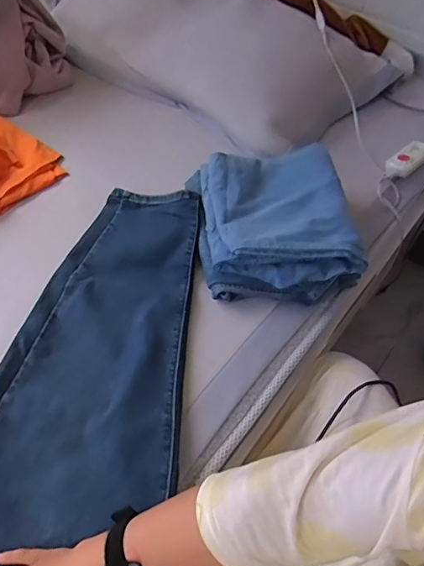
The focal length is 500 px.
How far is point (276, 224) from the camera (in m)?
0.77
